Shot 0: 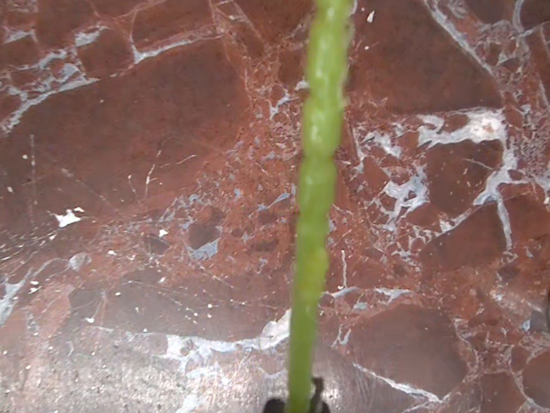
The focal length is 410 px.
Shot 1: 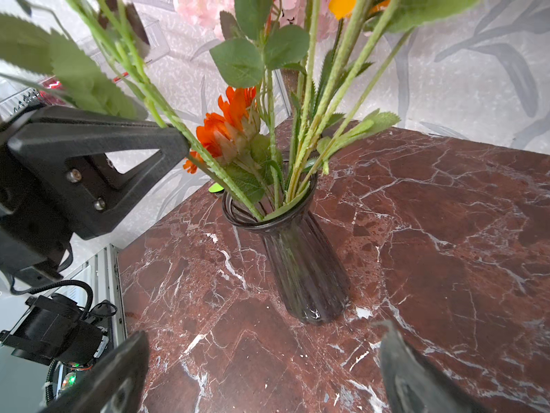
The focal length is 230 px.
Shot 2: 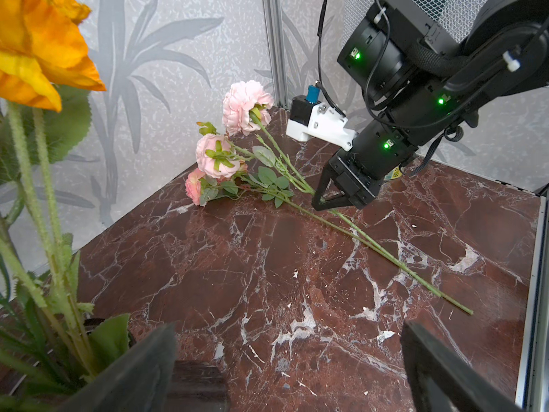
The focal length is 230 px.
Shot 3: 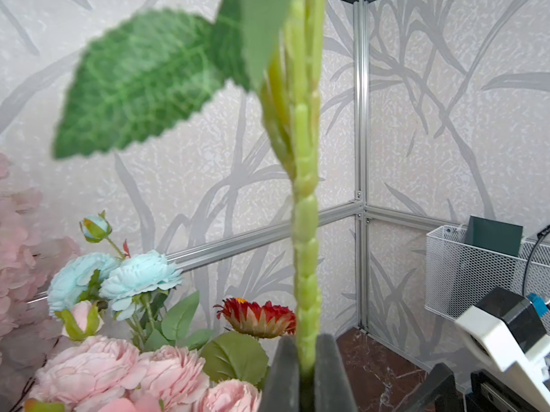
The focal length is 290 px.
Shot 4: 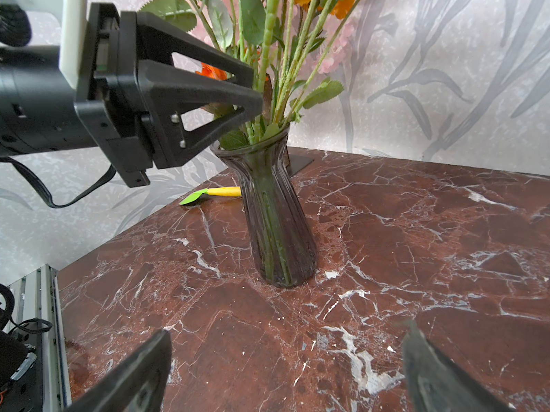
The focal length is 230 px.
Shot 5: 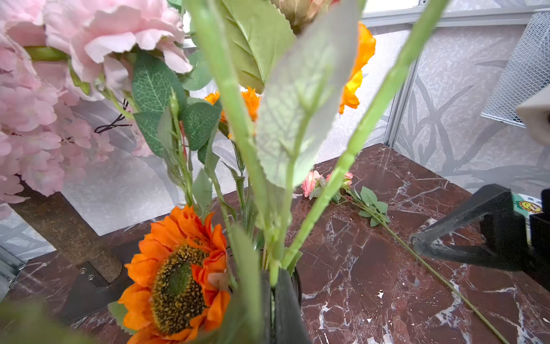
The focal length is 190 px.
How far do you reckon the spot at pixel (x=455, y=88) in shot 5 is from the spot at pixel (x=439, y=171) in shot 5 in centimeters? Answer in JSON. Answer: {"estimate_cm": 24.9}
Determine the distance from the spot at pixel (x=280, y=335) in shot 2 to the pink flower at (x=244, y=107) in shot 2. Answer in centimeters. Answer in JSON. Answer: {"estimate_cm": 32.0}
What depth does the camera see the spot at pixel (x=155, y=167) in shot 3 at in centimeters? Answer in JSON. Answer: {"estimate_cm": 58.9}
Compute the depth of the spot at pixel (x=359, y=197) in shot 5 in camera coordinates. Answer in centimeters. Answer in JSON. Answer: {"estimate_cm": 49.0}
